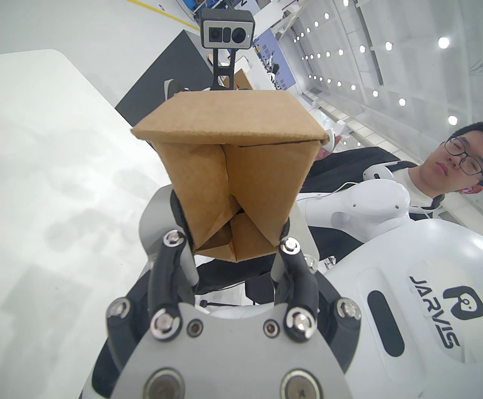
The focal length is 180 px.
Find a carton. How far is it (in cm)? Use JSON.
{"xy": [232, 136], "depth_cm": 6.5}
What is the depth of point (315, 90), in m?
6.512
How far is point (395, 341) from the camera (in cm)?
17.1
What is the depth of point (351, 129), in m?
5.654
